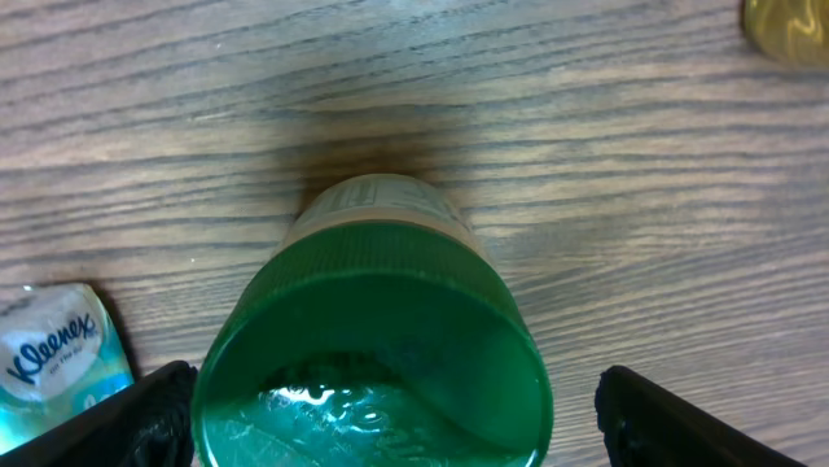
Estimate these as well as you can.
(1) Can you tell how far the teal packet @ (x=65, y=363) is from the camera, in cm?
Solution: 13.1 cm
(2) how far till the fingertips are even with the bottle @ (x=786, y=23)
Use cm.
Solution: 7.3 cm
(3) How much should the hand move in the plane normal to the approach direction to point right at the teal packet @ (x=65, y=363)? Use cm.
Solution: 10.8 cm to the left, then 2.1 cm down
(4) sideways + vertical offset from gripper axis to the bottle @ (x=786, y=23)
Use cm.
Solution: 11.5 cm to the right, then 7.6 cm up
